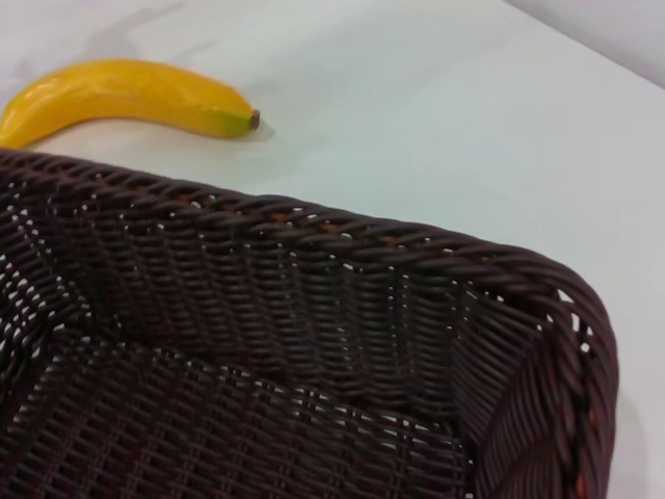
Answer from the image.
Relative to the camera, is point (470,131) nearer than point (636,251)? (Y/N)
N
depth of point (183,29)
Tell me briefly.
54.8 centimetres, roughly.
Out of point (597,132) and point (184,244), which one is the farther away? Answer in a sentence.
That would be point (597,132).
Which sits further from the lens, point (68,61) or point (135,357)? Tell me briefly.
Point (68,61), I'd say.
